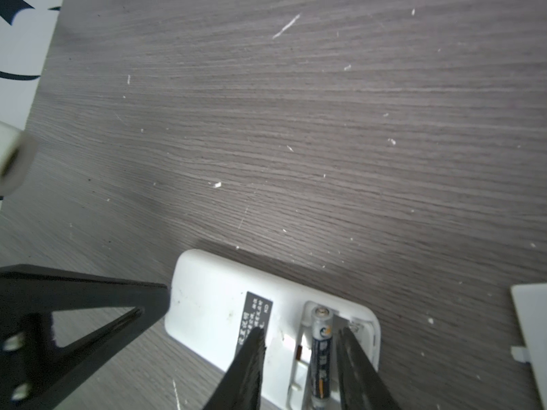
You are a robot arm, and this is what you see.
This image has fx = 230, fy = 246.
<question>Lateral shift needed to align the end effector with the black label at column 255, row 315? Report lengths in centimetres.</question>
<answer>left by 2.3cm</answer>
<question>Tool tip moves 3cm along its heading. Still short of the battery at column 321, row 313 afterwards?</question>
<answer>nope</answer>
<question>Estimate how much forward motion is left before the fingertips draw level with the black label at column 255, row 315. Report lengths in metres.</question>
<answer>0.023m</answer>
